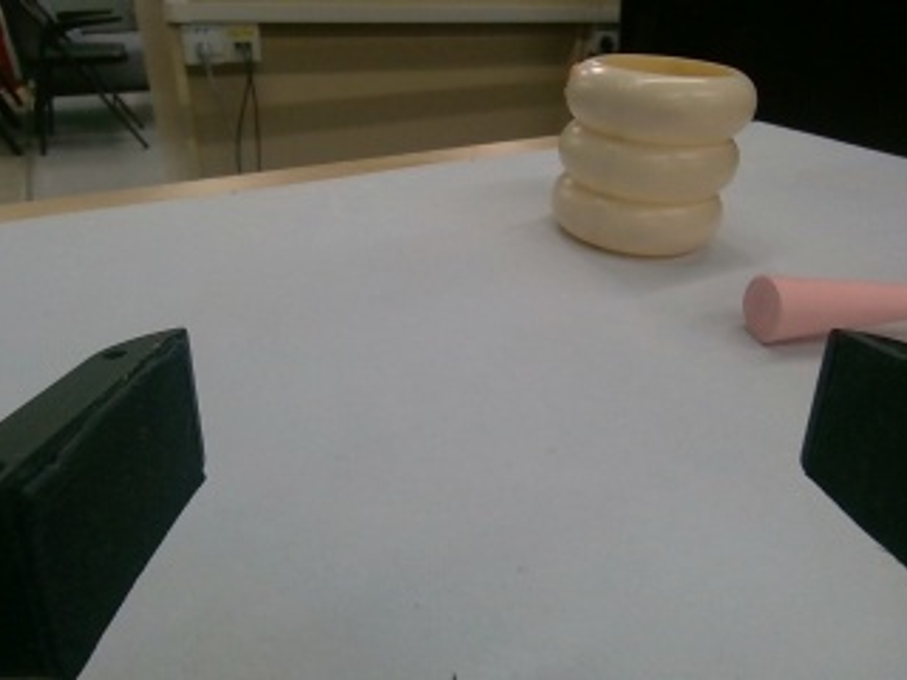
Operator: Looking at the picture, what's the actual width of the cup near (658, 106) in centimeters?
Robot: 10cm
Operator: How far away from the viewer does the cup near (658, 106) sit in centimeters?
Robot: 32cm
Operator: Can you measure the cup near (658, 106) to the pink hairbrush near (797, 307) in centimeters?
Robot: 12cm
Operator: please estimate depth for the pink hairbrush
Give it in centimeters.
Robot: 27cm
